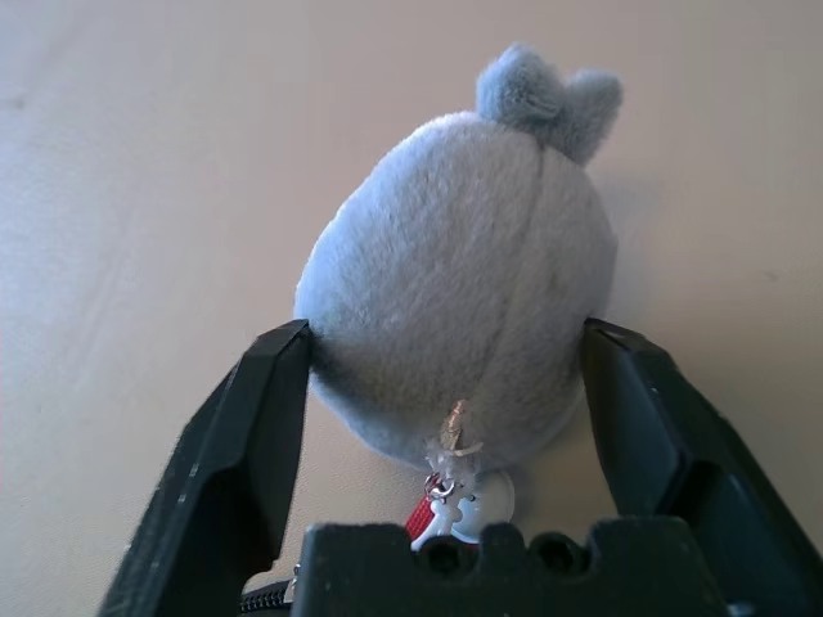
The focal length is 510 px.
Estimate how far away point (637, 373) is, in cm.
9.1
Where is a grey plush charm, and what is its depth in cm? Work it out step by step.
Pixel: (458, 296)
Edge pixels: (398, 459), (531, 52)
Size in pixels = sqrt((531 - 398)^2 + (459 - 52)^2) = 428 px
Real size ≈ 9.7 cm
Depth = focal length * real size / size in pixels = 510 * 9.7 / 428 = 11.6 cm
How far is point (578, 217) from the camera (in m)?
0.111
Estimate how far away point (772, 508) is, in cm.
6.7
